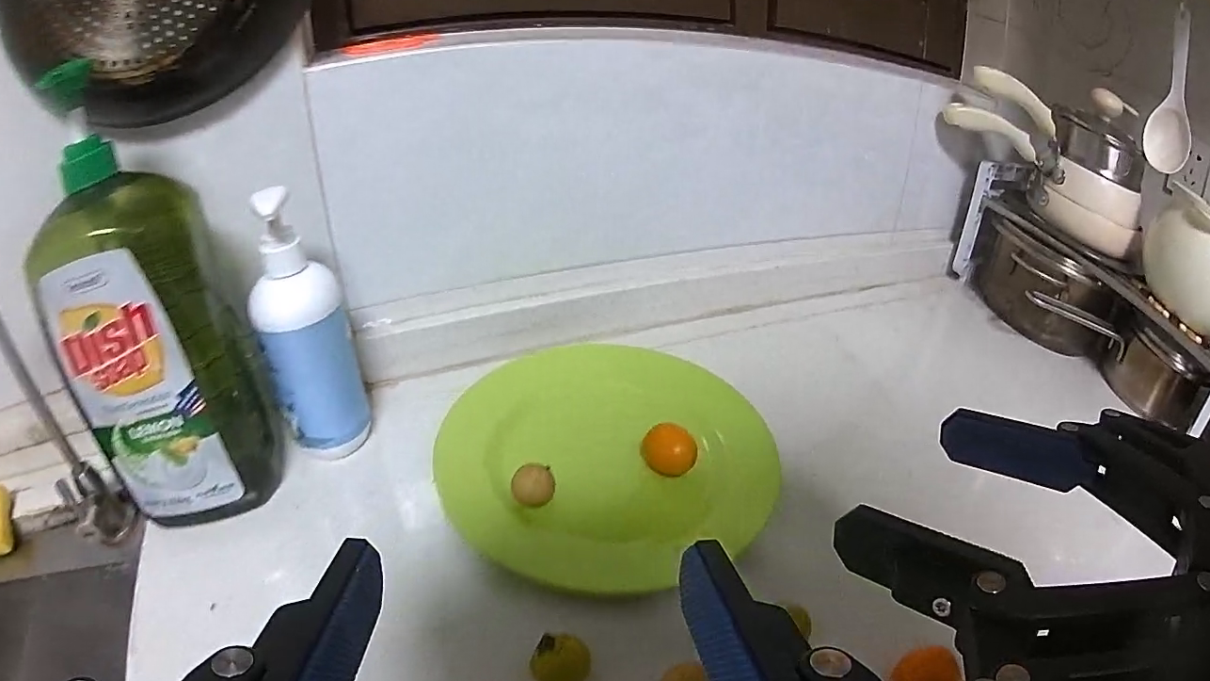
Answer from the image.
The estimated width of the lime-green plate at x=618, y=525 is 22 centimeters.
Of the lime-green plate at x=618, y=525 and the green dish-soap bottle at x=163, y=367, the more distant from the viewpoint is the lime-green plate.
